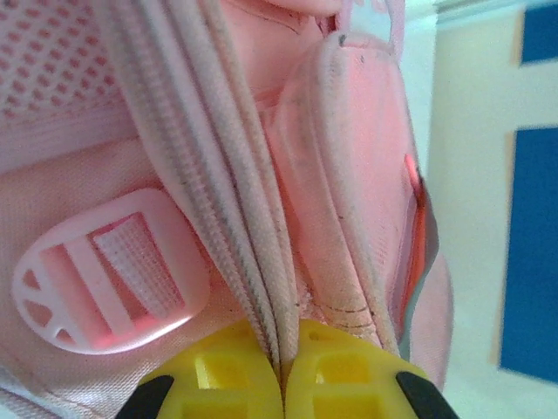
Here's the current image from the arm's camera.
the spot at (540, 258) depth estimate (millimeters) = 559
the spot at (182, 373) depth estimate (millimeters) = 64
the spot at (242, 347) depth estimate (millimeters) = 73
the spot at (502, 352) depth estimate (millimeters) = 585
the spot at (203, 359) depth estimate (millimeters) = 69
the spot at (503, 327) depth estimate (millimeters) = 586
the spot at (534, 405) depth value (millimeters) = 558
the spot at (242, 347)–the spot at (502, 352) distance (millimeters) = 681
